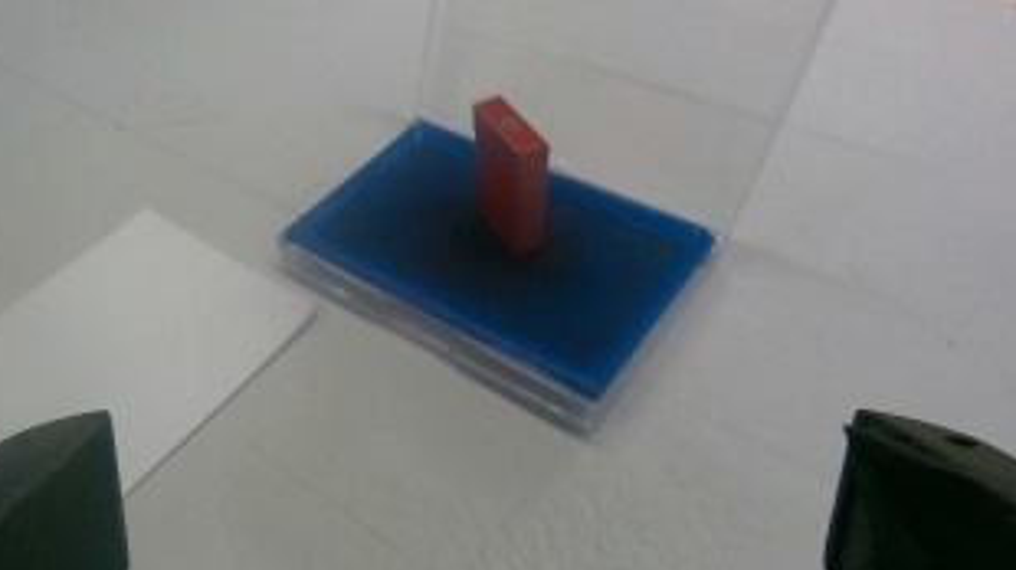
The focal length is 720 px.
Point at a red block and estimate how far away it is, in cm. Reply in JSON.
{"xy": [512, 149], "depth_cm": 21.8}
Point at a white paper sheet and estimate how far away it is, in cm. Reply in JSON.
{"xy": [145, 332], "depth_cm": 26.4}
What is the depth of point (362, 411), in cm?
23.6
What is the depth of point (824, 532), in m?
0.198
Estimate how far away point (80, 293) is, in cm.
28.0
